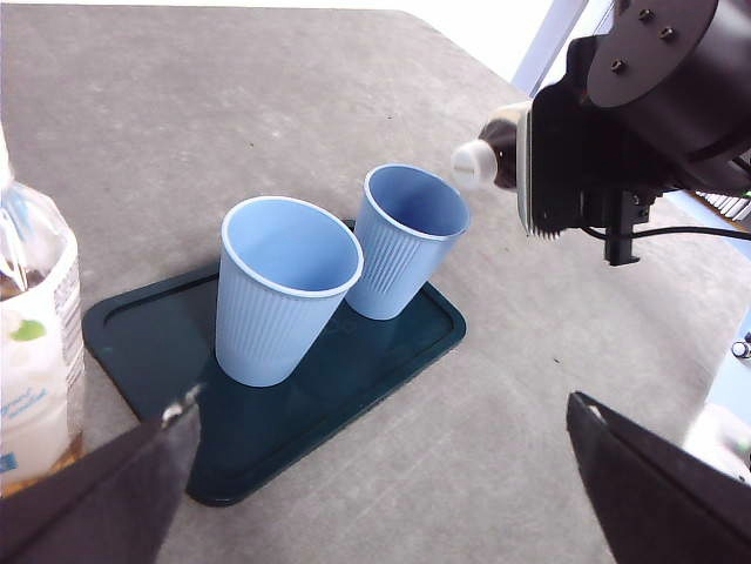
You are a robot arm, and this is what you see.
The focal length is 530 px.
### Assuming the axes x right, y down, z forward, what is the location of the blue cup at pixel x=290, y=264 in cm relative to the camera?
(-6.6, -1.2, 37.3)

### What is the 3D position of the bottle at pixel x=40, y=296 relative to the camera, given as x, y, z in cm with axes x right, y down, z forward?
(-11.0, 0.4, 17.2)

